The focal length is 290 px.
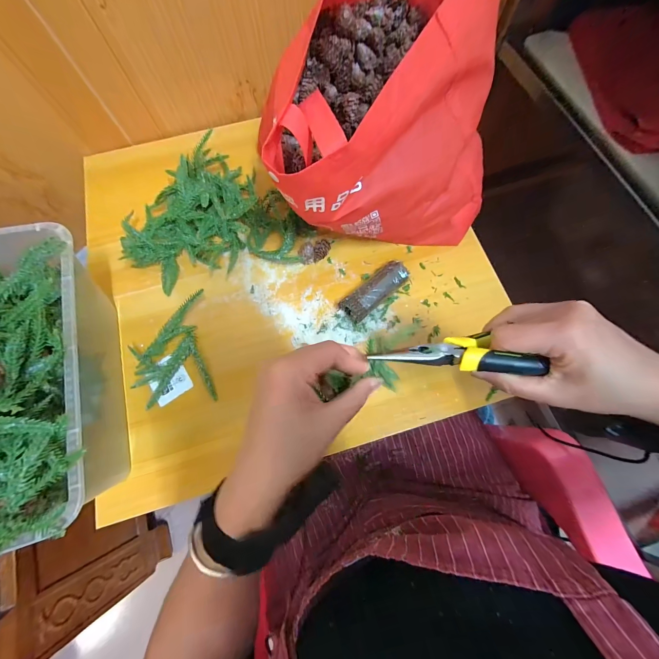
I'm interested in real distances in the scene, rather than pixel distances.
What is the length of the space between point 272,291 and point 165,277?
0.17 m

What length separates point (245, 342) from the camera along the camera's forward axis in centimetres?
40.8

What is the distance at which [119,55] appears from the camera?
0.42 m

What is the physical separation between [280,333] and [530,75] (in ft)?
2.28

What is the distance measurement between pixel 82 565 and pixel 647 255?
3.569 feet

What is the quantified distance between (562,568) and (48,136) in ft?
2.81

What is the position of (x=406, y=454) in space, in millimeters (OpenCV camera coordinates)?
(112, 183, 423)

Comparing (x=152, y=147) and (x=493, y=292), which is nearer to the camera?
(x=493, y=292)

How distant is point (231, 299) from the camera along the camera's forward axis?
42.9 cm

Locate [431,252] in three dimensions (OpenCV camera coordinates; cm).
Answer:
(15.8, -12.0, 45.0)

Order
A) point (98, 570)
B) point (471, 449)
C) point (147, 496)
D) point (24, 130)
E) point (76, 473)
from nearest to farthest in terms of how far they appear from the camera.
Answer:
point (76, 473) → point (147, 496) → point (471, 449) → point (24, 130) → point (98, 570)

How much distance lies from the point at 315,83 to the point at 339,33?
6.8 cm

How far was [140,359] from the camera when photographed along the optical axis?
0.39 metres

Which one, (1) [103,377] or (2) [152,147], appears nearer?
(1) [103,377]

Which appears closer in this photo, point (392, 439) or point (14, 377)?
point (14, 377)

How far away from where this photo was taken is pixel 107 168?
513 mm

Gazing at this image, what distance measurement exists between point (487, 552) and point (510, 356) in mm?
137

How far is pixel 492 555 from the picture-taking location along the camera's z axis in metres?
0.20

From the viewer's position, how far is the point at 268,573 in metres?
0.34

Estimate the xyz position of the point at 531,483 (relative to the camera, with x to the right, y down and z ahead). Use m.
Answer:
(0.277, 0.211, 0.396)

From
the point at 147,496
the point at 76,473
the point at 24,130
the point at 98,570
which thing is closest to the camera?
the point at 76,473

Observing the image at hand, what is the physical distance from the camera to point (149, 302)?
43.0cm

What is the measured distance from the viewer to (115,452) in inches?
14.02
